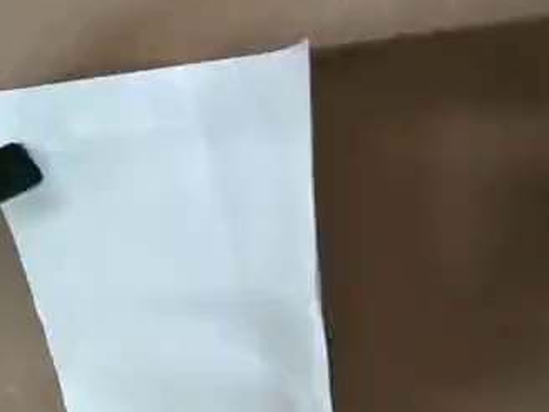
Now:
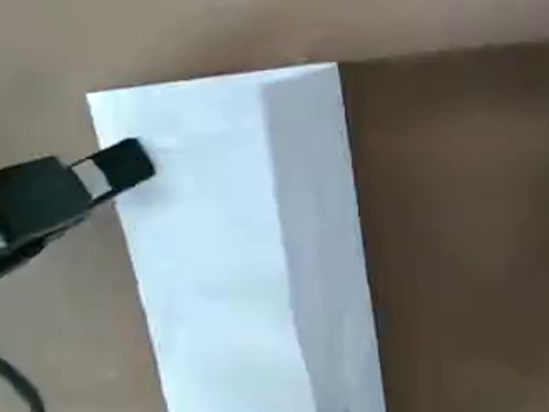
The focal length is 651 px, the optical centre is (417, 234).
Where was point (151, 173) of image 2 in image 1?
[39, 179]
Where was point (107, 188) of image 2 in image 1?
out of view
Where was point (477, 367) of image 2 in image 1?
[374, 380]
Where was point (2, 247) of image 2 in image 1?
out of view
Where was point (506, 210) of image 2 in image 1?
[393, 215]
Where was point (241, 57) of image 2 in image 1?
[122, 55]
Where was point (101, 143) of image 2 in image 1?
out of view
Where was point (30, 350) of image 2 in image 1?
out of view
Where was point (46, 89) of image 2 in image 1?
out of view
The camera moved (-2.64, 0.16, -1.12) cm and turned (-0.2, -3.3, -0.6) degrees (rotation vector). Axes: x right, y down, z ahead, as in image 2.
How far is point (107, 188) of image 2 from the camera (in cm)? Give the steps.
Match in image 1: out of view, so can't triangulate
Depth by eye ~ 28.7 cm
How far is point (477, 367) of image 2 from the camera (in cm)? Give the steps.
Match in image 1: (374, 380)
Lens distortion: small
Without the rotation = (374, 380) rotated by (0.2, 3.3, 0.6) degrees = (410, 377)
Disparity in x = 410 - 477 = -67 px
Pixels from centre = 410 - 417 = -7 px
Depth = (focal length * move right - pixels from centre * move ahead) / disparity = (651 * (-2.64) - (-7) * (-1.12)) / (-67) = (-1718.64 - 7.84) / (-67) = -1726.48 / (-67) = 25.8 cm
